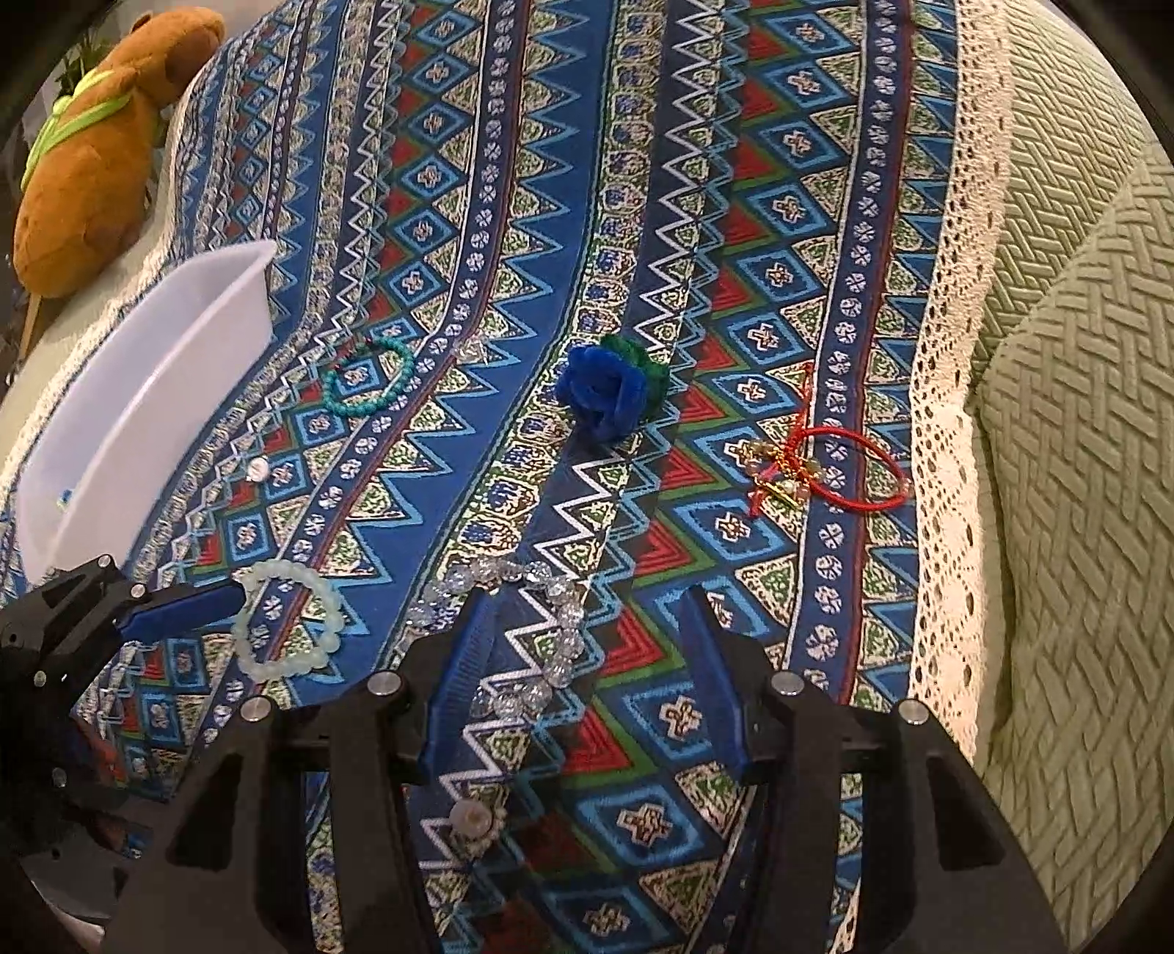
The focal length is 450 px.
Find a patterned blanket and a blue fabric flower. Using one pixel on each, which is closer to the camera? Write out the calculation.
Patterned blanket: pixel (727, 183), depth ≈ 17.7 cm
Blue fabric flower: pixel (605, 392), depth ≈ 15.7 cm
Comparison: 15.7 < 17.7
Closer to the camera: blue fabric flower
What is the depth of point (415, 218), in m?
0.228
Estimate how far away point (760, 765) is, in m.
0.062
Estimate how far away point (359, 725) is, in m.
0.064
